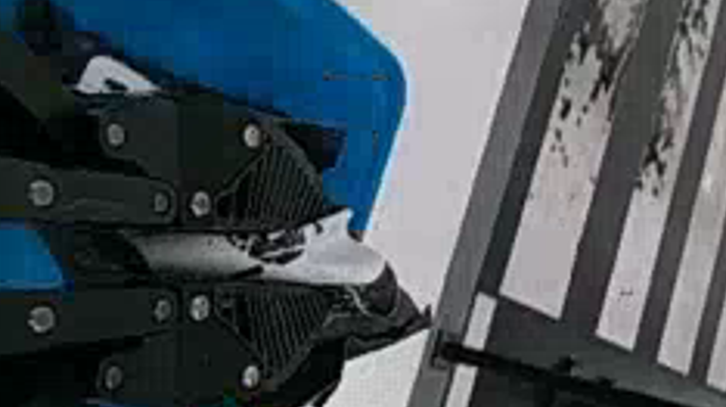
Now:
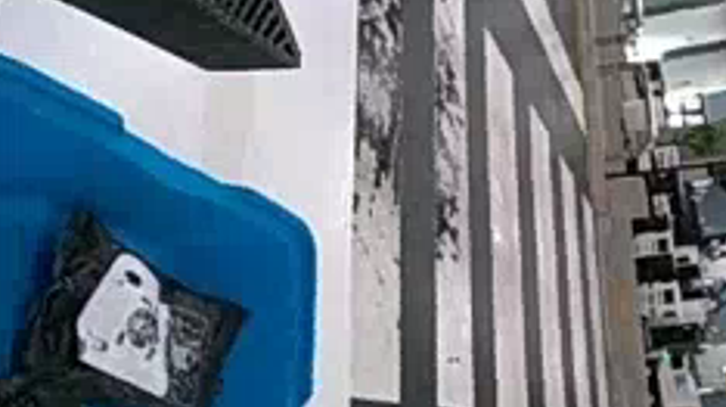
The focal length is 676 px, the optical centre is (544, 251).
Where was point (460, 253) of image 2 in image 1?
[662, 189]
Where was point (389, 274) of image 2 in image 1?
[581, 192]
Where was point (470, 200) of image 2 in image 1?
[688, 137]
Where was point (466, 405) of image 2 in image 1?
[627, 342]
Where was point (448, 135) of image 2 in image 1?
[683, 63]
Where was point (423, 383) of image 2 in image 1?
[588, 307]
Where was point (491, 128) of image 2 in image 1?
out of view
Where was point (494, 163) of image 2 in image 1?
out of view
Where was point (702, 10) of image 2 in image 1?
out of view
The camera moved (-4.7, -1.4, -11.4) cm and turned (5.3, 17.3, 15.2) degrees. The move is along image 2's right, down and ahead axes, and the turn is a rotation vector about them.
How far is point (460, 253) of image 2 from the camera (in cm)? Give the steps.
Match in image 1: (662, 189)
Lens distortion: small
With the camera's turn undone = (662, 189) rotated by (-5.3, -17.3, -15.2) degrees = (446, 250)
Shift in x = 446 - 460 = -14 px
Pixels from centre = 446 - 544 = -98 px
Depth = (focal length * move right - pixels from centre * move ahead) / shift = (676 * (-4.7) - (-98) * (-11.4)) / (-14) = (-3177.2 - 1117.2) / (-14) = -4294.4 / (-14) = 306.7 cm
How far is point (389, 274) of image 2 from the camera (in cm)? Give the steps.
Match in image 1: (581, 192)
Lens distortion: small
With the camera's turn undone = (581, 192) rotated by (-5.3, -17.3, -15.2) degrees = (367, 273)
Shift in x = 367 - 389 = -22 px
Pixels from centre = 367 - 544 = -177 px
Depth = (focal length * move right - pixels from centre * move ahead) / shift = (676 * (-4.7) - (-177) * (-11.4)) / (-22) = (-3177.2 - 2017.8) / (-22) = -5195 / (-22) = 236.1 cm
